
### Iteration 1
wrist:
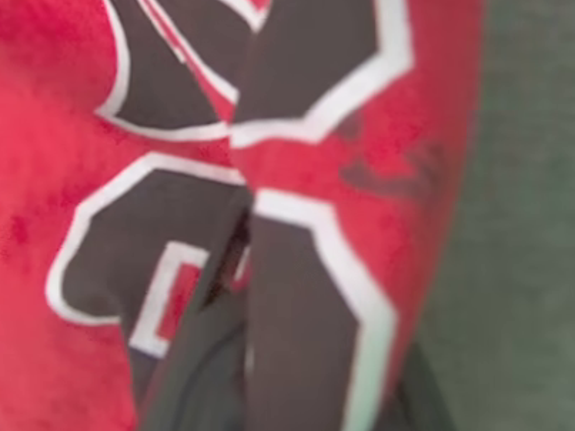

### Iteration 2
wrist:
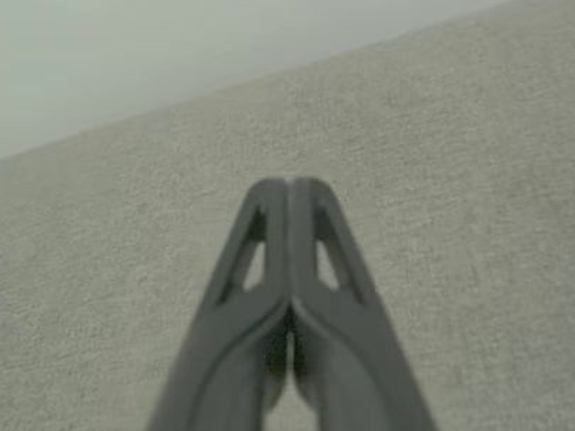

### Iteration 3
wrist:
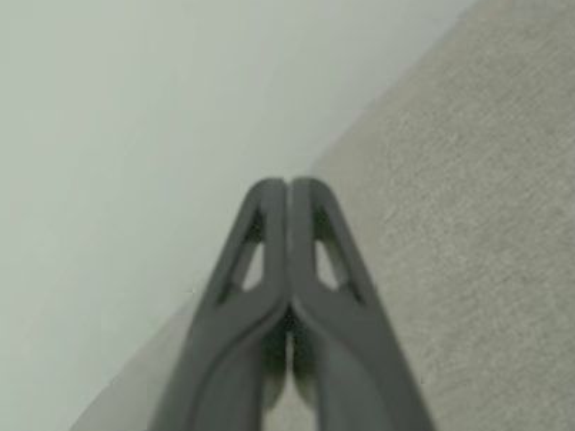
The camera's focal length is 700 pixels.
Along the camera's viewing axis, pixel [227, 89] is 66.2 cm out.
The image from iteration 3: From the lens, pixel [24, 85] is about 67.3 cm away.
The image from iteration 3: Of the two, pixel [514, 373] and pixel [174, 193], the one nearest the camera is pixel [514, 373].
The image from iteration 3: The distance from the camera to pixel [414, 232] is 33.8 cm.
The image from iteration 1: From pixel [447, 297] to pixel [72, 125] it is 7.8 cm.
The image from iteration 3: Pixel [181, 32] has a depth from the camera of 62.8 cm.
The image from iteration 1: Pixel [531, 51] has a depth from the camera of 11.1 cm.
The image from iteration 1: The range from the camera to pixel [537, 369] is 12.3 cm.
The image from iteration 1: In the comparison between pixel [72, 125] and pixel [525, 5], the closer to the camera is pixel [525, 5].
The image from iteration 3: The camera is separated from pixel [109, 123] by 69.5 cm.
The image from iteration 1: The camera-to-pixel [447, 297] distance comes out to 12.8 cm.
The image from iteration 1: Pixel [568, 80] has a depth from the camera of 10.9 cm.
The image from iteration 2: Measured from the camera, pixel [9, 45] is 67.1 cm away.
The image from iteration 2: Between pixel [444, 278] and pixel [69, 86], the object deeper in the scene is pixel [69, 86].
